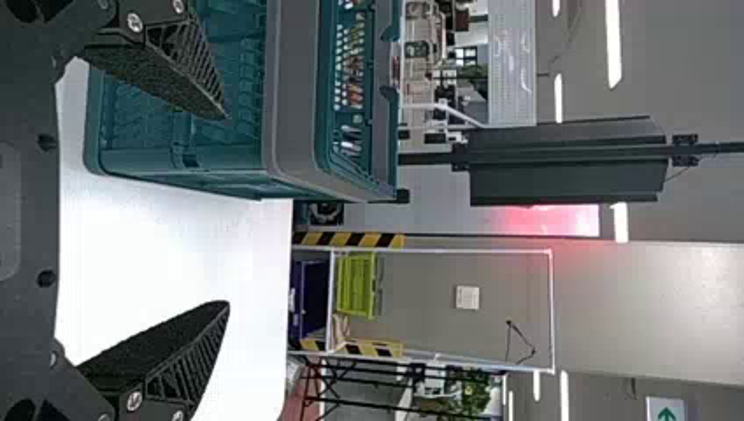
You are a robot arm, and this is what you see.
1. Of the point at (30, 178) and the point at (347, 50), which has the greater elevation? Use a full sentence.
The one that's higher is the point at (30, 178).
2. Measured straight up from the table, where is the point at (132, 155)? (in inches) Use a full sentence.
Relative to the table, the height of the point at (132, 155) is 2.0 inches.
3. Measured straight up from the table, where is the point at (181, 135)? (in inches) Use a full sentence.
The point at (181, 135) is 4.2 inches above the table.
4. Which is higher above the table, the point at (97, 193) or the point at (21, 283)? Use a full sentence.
Of the point at (97, 193) and the point at (21, 283), the point at (21, 283) is higher.
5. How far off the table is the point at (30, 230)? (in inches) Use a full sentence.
Relative to the table, the height of the point at (30, 230) is 10.0 inches.
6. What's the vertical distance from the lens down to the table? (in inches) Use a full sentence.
The lens's height over the table is 13.7 inches.
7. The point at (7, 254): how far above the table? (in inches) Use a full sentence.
The point at (7, 254) is 10.0 inches above the table.
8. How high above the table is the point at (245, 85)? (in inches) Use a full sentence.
The point at (245, 85) is 6.3 inches above the table.
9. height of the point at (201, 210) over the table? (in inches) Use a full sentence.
Measured up from the table, the point at (201, 210) is at 0.0 inches.
